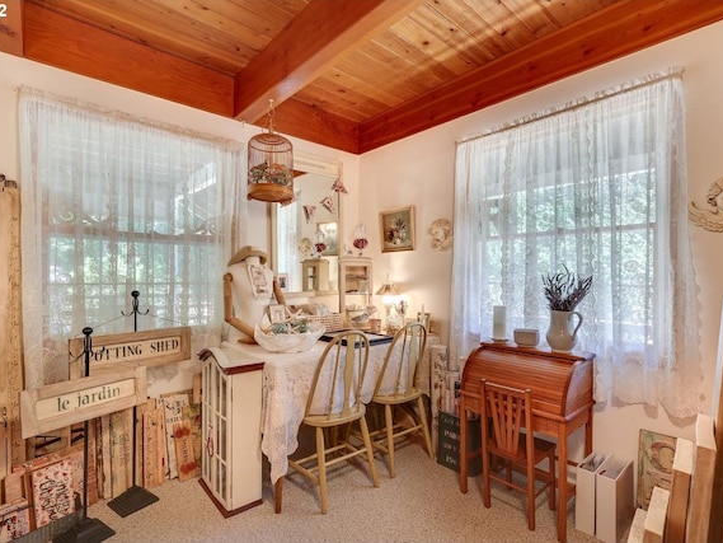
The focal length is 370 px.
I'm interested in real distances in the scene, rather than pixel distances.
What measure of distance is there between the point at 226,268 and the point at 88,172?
38.2 inches

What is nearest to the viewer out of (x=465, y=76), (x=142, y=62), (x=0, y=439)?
(x=0, y=439)

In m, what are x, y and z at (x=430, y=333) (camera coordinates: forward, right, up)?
(2.99, 0.54, -0.50)

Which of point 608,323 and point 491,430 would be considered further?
point 491,430

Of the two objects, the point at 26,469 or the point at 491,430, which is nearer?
the point at 26,469

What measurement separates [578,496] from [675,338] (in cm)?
93

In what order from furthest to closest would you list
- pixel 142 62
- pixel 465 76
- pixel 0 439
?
pixel 465 76 > pixel 142 62 > pixel 0 439

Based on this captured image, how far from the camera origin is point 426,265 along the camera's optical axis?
3.11 metres

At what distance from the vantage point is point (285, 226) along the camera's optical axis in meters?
3.05

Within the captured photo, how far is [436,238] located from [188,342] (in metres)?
1.95

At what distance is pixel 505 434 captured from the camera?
1984 mm

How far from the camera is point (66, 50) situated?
2089mm

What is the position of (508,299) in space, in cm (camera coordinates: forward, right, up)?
(248, 97, -18)

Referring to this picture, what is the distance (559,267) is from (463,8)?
61.6 inches

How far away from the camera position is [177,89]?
98.5 inches

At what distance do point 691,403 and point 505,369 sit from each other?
86 centimetres

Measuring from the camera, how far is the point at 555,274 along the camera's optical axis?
7.52ft

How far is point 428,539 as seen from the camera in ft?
6.10

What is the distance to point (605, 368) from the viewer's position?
2107 millimetres

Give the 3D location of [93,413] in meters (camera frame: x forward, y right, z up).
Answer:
(1.81, -1.32, -0.70)

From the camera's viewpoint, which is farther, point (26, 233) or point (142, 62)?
point (142, 62)

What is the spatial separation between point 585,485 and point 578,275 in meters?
1.10

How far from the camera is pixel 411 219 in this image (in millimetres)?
3188
